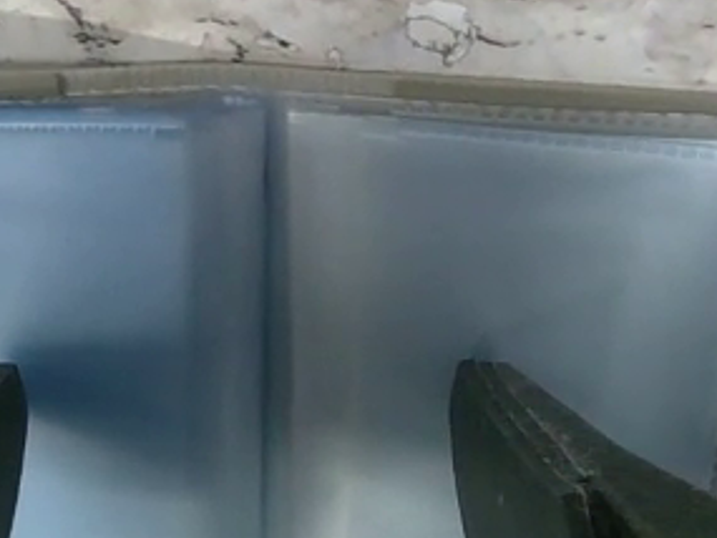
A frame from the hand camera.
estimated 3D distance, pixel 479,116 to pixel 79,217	2 in
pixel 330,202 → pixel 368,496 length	2 in
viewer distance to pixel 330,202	6 in
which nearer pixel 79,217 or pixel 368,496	Pixel 79,217
